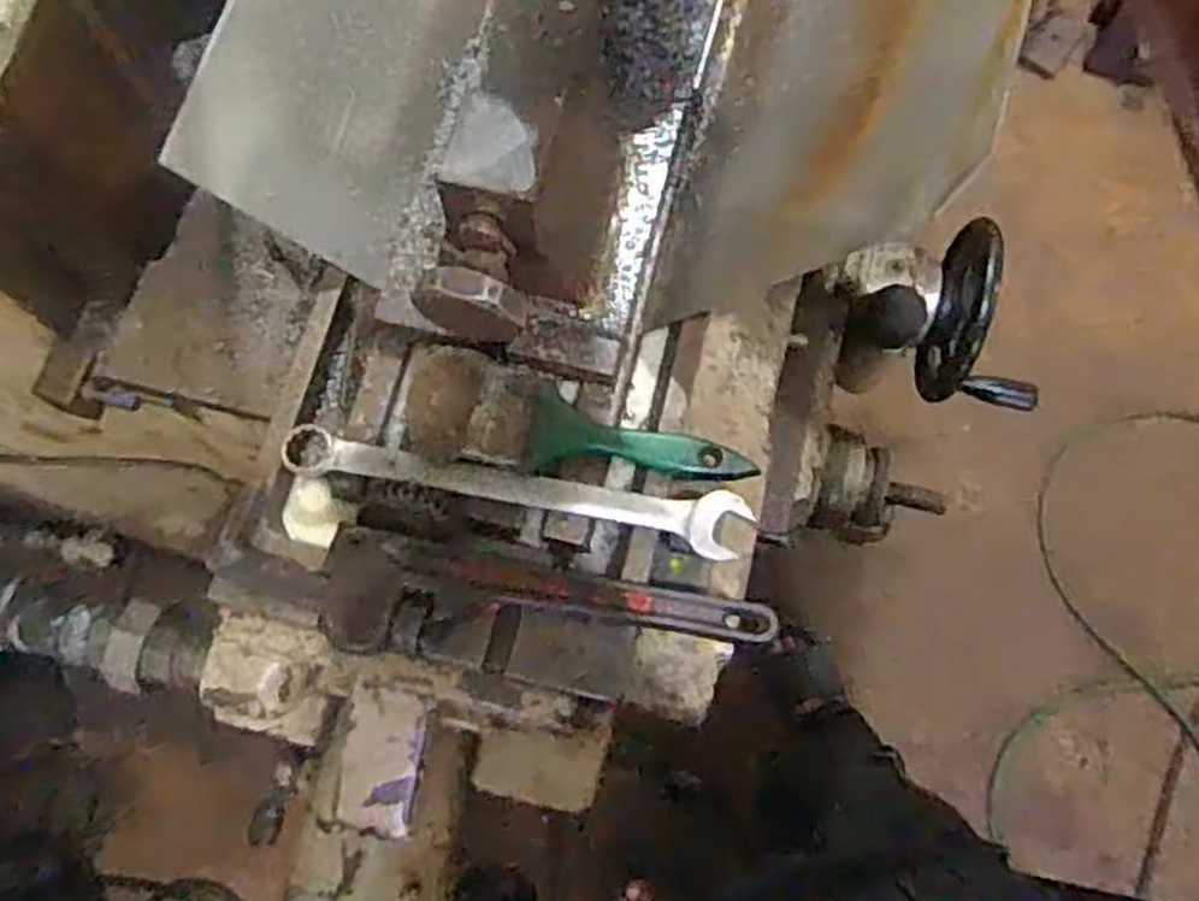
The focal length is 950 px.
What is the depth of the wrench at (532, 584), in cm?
53.9
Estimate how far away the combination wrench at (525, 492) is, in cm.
57.0
